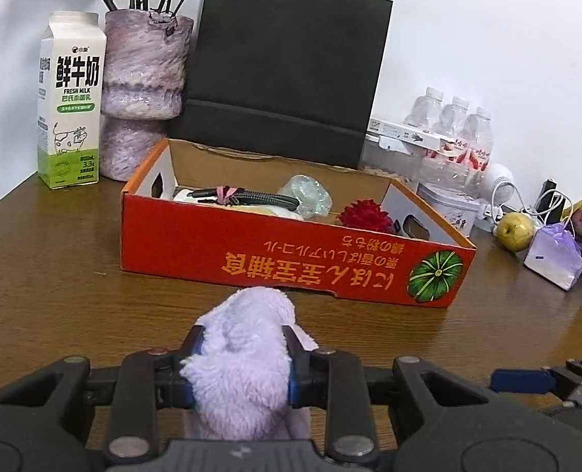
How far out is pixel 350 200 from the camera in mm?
545

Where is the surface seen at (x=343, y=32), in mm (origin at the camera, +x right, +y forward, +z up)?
(78, 462, 274)

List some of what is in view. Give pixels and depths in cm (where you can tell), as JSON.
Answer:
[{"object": "fluffy lilac towel", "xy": [245, 361], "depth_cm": 10.9}, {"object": "red cardboard box", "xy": [296, 259], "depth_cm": 31.6}, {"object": "purple pouch", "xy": [555, 253], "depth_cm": 51.6}, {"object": "coiled cable", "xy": [245, 197]}, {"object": "red rose", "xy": [365, 215], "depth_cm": 39.4}, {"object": "milk carton", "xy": [70, 105], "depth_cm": 39.2}]

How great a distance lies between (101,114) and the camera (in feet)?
1.56

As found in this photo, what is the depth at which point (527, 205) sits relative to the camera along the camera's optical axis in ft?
2.58

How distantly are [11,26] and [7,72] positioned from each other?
0.272ft

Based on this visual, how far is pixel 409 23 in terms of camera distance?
1.890 feet

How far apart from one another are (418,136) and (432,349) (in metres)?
0.34

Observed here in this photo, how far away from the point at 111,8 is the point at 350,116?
0.36 meters

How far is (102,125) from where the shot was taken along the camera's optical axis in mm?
480

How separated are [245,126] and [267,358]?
1.403 feet

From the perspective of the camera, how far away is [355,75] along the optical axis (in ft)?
1.60

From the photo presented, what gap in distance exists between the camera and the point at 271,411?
103 mm

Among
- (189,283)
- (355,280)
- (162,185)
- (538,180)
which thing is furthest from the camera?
(538,180)

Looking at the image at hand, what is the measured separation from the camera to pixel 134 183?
0.970 feet

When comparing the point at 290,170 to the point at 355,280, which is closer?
the point at 355,280

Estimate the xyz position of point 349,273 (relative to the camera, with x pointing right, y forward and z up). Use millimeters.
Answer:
(52, 331, -33)

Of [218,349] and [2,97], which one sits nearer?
[218,349]
